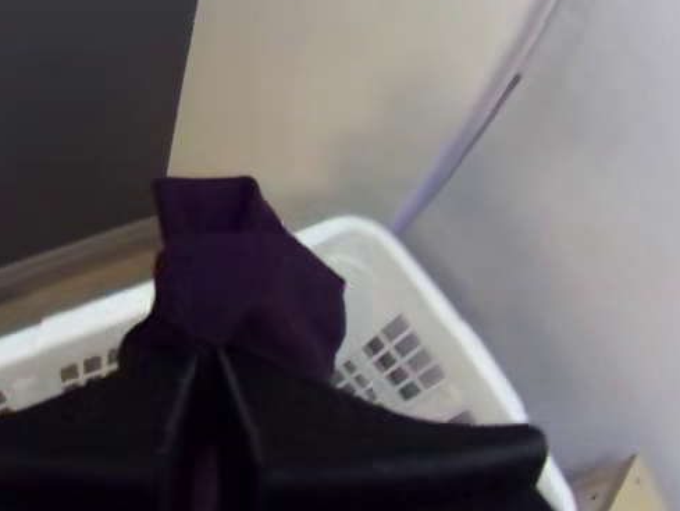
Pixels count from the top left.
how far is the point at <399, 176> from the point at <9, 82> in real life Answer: 0.665 metres.
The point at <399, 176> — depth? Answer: 0.643 metres.
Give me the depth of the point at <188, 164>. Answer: 1.041 metres.
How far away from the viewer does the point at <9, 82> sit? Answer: 0.640 metres.
